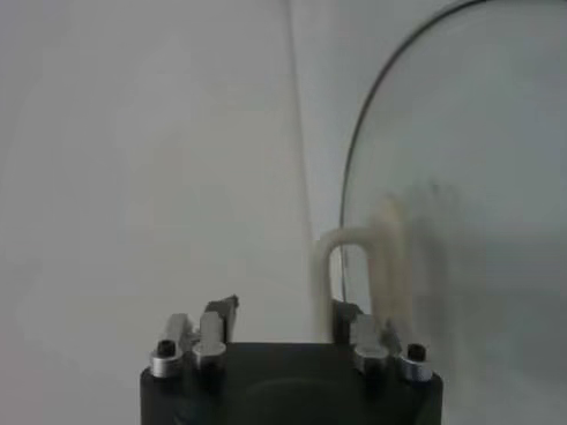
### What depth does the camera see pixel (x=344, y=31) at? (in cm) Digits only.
30.1

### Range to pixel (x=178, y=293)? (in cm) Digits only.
44.5

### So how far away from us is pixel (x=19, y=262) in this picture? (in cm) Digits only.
41.6

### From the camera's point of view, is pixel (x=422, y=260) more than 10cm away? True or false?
true

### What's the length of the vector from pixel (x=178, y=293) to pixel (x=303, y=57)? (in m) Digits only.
0.308

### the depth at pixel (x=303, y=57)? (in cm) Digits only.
42.7

